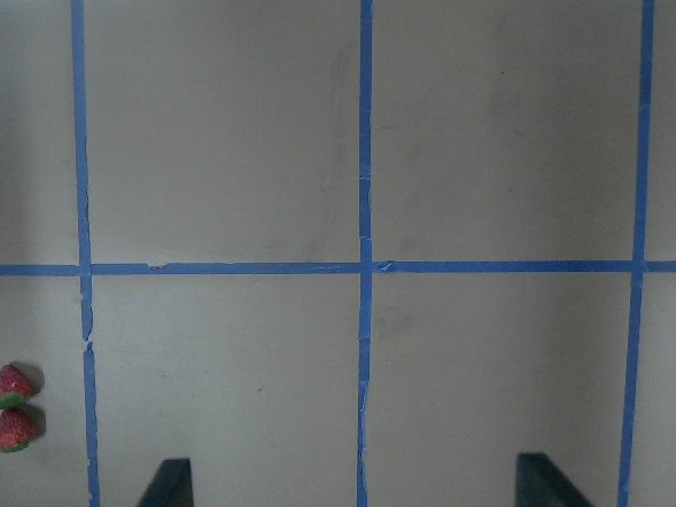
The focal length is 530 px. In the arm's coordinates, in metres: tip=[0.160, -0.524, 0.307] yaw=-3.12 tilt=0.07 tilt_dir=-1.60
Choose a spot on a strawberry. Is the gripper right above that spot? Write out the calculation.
Strawberry: at (8, 390)
Where the gripper would land: (327, 332)
Offset right in the image ≈ -0.271 m
Offset up in the image ≈ -0.041 m
Image right, in the arm's axes = (cos(yaw), sin(yaw)) = (cos(-3.12), sin(-3.12)) = (-1.000, -0.022)
Image up, in the arm's axes = (-sin(yaw), cos(yaw)) = (0.022, -1.000)
Move = offset right × image right + offset up × image up = -0.271 × (-1.000, -0.022) + (-0.041) × (0.022, -1.000) = (0.270, 0.047) m
Goal = tip + move = (0.160, -0.524) + (0.270, 0.047) = (0.430, -0.477) m
Distance to move = √(0.270² + 0.047²) = 0.274 m
Lined up (within 0.02 m)? 0.274 ≥ 0.02, so no
